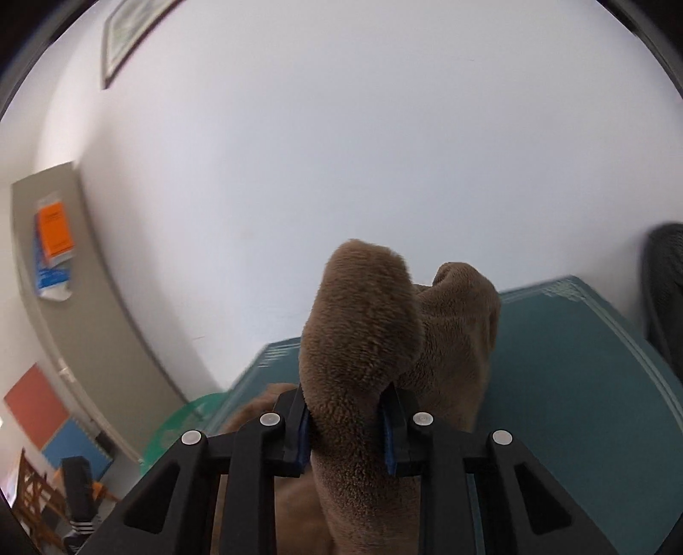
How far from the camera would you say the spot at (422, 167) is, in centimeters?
41.0 centimeters, roughly.
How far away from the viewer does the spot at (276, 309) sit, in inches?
Around 23.3 inches.
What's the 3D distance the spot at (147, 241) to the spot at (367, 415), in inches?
Best guess: 31.5 inches.
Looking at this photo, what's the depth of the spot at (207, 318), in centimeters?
It's 65.4 centimeters away.
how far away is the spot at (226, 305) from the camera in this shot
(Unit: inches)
Somewhere near 24.4 inches.
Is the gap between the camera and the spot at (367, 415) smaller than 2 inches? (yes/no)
No
